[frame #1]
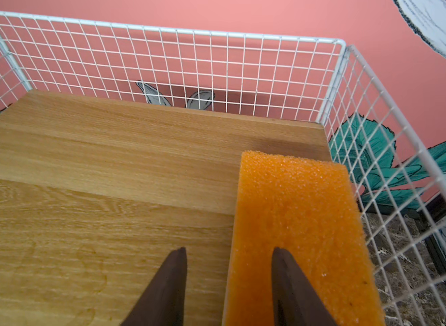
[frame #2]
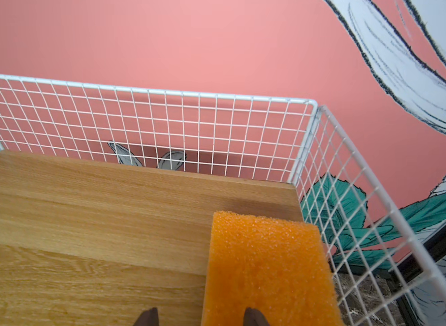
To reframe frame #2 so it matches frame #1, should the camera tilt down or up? Down.
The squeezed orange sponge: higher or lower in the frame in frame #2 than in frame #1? Lower.
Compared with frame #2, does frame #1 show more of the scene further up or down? Down.
